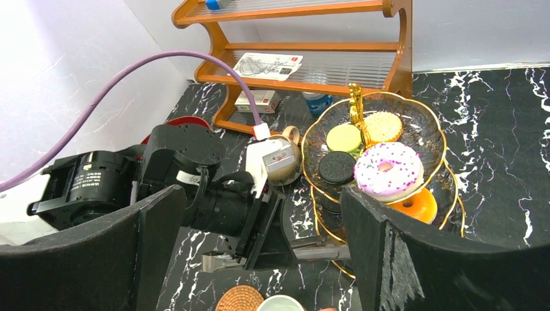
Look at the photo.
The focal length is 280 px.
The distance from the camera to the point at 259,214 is 33 centimeters.
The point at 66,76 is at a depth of 74 centimeters.
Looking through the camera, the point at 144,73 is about 93 centimeters away.
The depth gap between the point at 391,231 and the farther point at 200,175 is 18 centimeters.
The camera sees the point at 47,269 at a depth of 6 centimeters.
